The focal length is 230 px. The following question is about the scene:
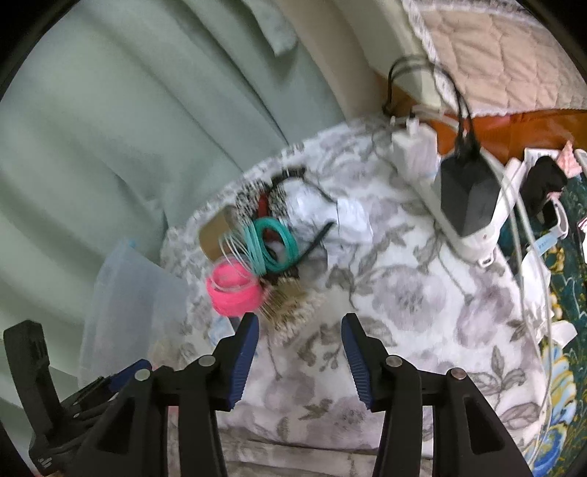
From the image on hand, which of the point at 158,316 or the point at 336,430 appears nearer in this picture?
the point at 336,430

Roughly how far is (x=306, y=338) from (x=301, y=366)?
0.03m

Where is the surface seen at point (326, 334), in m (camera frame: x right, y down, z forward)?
(0.030, 0.079, 0.220)

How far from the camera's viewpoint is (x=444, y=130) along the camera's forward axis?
171mm

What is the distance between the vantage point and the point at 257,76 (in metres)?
0.27

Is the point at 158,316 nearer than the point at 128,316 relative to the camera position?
No

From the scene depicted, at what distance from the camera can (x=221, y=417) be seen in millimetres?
222

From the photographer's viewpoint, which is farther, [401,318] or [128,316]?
[128,316]

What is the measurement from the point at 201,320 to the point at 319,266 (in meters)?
0.22

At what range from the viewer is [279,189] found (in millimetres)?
241

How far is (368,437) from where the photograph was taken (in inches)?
5.52

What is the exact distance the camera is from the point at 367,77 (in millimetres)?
285

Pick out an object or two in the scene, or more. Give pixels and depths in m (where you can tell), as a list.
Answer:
- pink coil [234, 289]: 0.239 m
- teal coil [273, 243]
- quilted bed [495, 55]
- translucent plastic container [135, 304]: 0.284 m
- white power strip [463, 244]: 0.164 m

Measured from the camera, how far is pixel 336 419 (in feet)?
0.54

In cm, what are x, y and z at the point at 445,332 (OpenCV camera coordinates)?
(13.0, 6.6, 15.8)

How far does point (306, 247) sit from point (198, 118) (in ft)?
1.05

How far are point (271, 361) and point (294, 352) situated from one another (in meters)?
0.03

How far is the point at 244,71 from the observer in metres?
0.26
